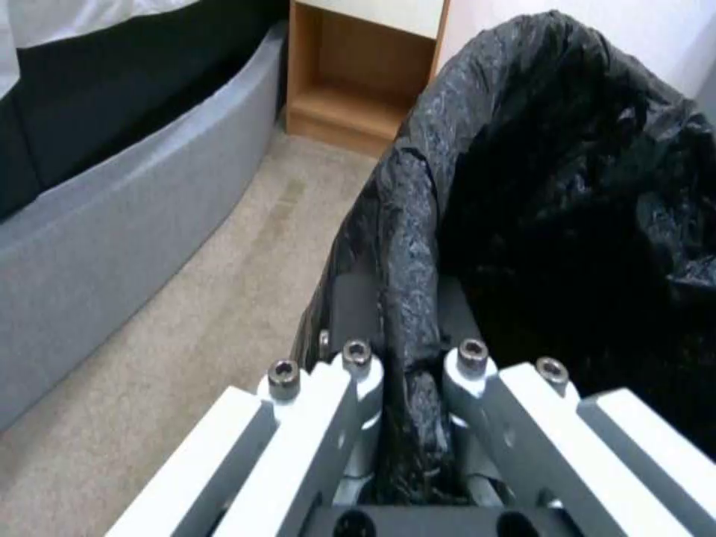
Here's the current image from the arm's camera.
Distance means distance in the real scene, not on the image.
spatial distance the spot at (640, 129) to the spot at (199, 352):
22.5 inches
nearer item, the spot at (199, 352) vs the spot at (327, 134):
the spot at (199, 352)
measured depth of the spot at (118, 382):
20.2 inches
